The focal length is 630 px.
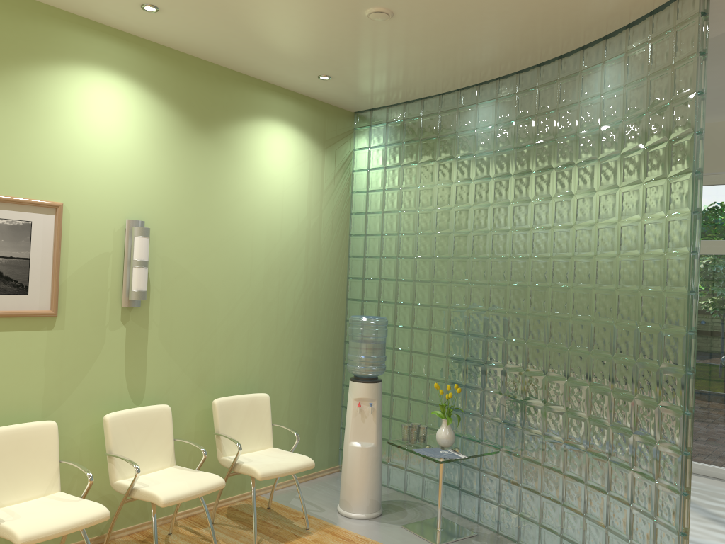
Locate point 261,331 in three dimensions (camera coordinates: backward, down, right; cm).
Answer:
(-510, 49, -82)

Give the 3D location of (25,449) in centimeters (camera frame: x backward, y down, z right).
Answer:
(-355, 100, -191)

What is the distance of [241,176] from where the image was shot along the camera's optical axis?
4898 mm

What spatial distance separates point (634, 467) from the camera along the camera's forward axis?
3.47 m

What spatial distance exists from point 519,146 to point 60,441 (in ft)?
11.9

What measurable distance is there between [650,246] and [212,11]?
2.87 metres

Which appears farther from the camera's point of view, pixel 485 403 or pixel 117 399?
pixel 485 403

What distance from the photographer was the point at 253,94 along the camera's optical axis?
4964 mm

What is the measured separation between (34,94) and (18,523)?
2.38 m

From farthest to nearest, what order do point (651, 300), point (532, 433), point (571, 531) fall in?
1. point (532, 433)
2. point (571, 531)
3. point (651, 300)

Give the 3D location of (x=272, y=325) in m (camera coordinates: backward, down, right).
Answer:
(-5.19, 0.44, -0.74)

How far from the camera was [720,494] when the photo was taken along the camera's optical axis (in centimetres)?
566

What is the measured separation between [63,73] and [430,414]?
3.61 meters

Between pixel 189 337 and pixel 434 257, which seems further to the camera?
pixel 434 257

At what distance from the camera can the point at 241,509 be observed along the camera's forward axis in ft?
15.7

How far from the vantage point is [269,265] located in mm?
5139

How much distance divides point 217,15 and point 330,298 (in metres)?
2.69

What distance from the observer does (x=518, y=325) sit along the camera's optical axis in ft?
14.7

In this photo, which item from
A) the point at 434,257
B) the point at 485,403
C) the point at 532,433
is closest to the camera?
the point at 532,433

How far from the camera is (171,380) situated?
14.7 ft

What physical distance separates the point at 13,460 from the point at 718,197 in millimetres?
6418

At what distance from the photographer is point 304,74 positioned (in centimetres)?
484

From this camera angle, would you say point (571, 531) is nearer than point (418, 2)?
No
